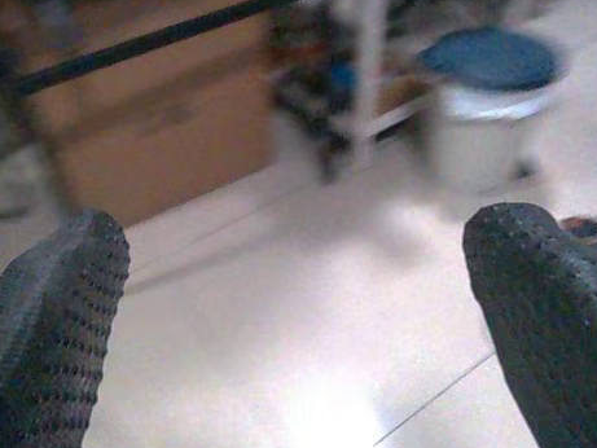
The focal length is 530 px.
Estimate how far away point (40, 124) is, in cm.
95.7
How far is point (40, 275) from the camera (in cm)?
7.2
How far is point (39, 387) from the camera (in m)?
0.065
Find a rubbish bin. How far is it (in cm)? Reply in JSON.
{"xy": [491, 95], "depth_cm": 97.4}
